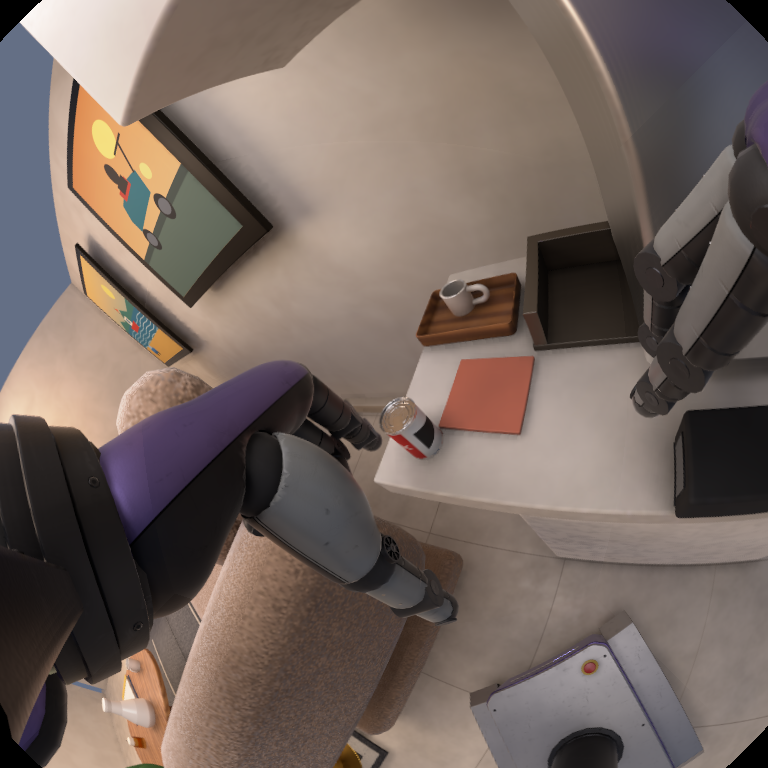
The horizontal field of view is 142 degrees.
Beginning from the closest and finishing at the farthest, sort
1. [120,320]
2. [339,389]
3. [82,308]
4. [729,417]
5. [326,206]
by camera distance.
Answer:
[729,417]
[326,206]
[339,389]
[120,320]
[82,308]

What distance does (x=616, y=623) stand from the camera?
52.6 cm

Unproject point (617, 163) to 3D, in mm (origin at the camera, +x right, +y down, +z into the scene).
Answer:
(177, -167, 144)

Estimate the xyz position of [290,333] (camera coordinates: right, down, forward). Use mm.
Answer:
(-503, -272, 1603)

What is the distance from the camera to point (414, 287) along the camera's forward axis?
3.380ft

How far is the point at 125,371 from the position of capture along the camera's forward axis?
3.102 metres

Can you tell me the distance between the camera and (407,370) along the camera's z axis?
4.939 feet

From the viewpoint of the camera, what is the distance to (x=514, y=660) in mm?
712

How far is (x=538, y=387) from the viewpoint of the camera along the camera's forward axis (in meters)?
0.372

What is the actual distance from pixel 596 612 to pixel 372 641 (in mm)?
797

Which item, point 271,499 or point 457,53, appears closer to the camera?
point 271,499

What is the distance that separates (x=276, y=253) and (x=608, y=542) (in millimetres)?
1383

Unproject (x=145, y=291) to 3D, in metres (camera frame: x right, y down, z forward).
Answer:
(-1.838, -0.713, 1.821)

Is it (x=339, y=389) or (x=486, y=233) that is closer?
(x=486, y=233)

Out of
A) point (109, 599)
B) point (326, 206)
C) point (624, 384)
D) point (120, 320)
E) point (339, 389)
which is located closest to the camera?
point (109, 599)

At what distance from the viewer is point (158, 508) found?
0.067 metres

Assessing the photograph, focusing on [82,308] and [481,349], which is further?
[82,308]

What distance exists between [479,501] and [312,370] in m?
1.675

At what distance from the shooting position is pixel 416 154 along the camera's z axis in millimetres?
620

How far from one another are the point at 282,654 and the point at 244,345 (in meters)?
1.930

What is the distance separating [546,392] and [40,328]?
4911mm

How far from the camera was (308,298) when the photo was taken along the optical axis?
1.288 m

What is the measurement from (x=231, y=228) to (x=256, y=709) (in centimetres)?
124.8
